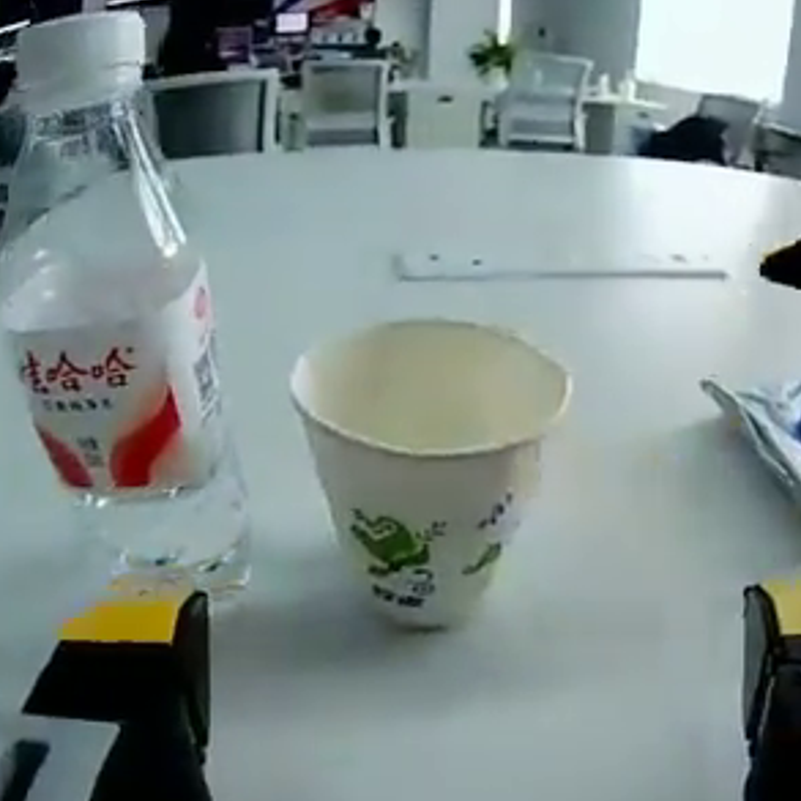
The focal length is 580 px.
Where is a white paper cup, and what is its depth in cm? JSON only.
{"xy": [430, 414], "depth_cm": 18.1}
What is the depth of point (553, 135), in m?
3.119
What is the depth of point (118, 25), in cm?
9.5
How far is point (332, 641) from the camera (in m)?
0.163
